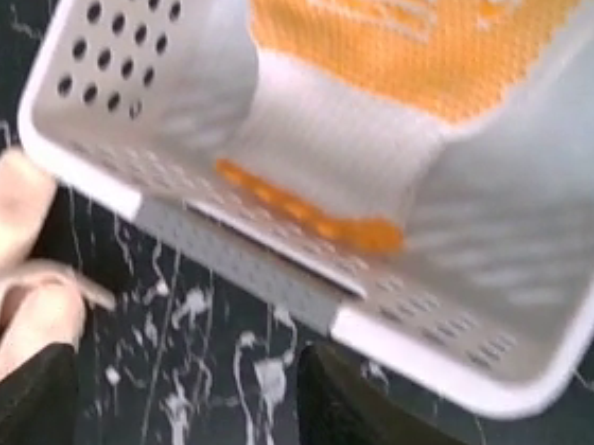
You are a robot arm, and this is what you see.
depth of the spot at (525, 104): 317 millimeters.
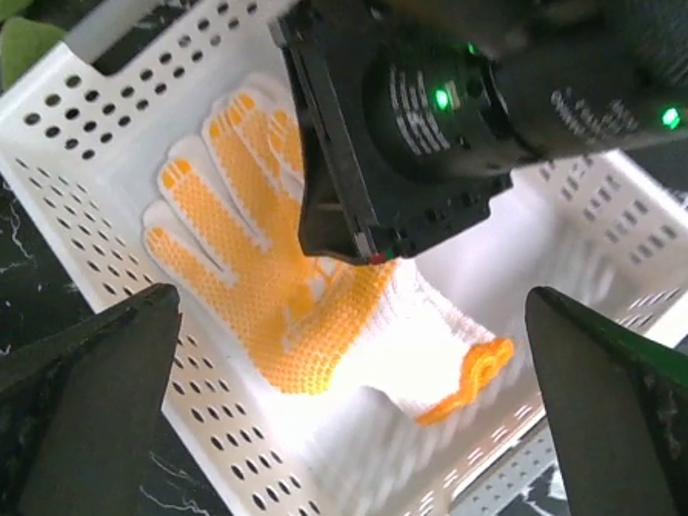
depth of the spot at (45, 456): 90 millimeters.
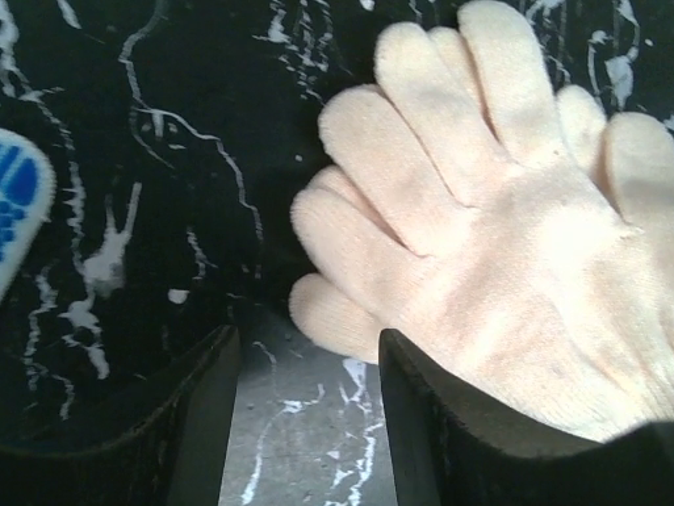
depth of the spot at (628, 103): 237 millimeters.
